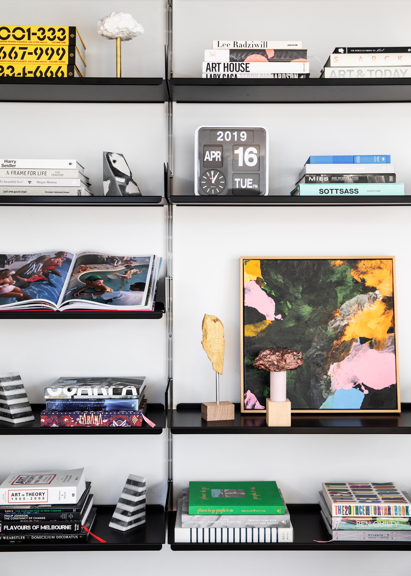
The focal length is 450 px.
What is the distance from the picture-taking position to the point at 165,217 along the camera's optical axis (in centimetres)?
167

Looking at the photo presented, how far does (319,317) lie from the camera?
1633 mm

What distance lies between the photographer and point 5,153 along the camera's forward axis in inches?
65.8

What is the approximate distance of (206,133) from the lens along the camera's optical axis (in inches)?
59.7

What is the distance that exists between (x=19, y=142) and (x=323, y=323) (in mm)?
1298

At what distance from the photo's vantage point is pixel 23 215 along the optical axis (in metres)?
1.67

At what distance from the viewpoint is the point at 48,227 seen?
65.8 inches

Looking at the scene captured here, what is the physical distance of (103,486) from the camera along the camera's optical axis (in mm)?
1690

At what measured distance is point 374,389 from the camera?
5.27 feet

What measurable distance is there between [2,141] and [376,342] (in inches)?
61.2

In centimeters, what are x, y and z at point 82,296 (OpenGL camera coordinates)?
(-40, -3, -146)

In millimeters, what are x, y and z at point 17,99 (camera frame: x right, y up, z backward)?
(-686, 688, -1646)

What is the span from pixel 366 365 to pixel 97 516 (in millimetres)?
1115

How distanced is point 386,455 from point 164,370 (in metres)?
0.89

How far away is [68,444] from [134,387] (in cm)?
44

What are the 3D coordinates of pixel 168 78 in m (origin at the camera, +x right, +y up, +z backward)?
(-0.13, 0.72, -1.56)

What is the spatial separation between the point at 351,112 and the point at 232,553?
1698 mm

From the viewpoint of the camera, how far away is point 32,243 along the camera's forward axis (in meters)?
1.67
